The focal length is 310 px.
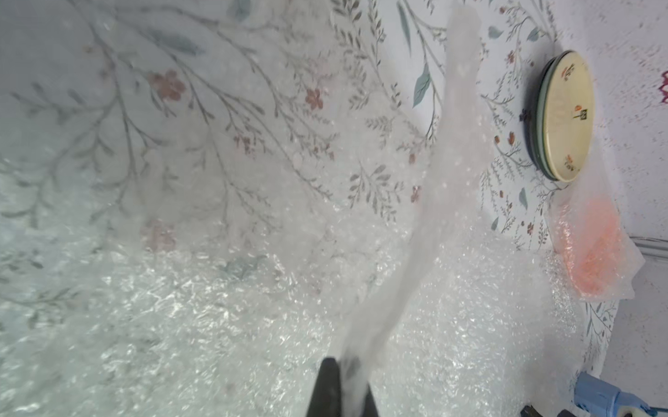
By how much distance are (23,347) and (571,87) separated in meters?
0.536

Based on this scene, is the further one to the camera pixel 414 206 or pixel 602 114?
pixel 602 114

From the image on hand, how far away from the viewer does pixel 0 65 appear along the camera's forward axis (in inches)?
5.28

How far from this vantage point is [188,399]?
185 mm

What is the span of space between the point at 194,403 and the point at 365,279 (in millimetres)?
133

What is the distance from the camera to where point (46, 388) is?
0.152 meters

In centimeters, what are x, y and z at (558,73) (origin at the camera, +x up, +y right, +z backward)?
(14.8, 26.2, -33.9)

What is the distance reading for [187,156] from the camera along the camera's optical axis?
0.173m

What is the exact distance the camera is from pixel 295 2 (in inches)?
7.75

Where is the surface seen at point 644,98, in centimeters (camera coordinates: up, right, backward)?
(15.9, 47.9, -44.3)

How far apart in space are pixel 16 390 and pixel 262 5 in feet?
0.725

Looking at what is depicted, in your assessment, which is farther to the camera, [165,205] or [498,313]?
[498,313]

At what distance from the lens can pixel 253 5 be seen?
7.24 inches

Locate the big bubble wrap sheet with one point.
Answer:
(426, 221)

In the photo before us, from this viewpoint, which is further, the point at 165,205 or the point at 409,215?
the point at 409,215

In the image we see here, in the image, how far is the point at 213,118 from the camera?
0.585 feet

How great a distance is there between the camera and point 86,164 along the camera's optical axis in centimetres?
15.2

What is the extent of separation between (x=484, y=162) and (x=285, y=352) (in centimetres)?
25.7
